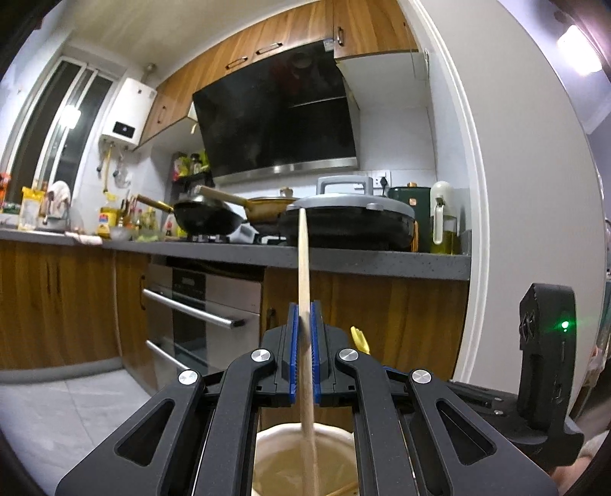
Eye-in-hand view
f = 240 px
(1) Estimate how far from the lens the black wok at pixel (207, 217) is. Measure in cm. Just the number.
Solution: 102.0
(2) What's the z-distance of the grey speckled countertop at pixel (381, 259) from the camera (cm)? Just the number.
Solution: 40.5
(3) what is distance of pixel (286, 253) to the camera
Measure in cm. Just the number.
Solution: 48.9
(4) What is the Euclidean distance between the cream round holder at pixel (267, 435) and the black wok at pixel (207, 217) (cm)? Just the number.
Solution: 103.7
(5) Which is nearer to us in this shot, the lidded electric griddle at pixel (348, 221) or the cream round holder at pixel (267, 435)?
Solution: cream round holder
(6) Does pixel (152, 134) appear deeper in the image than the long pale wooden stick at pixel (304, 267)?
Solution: yep
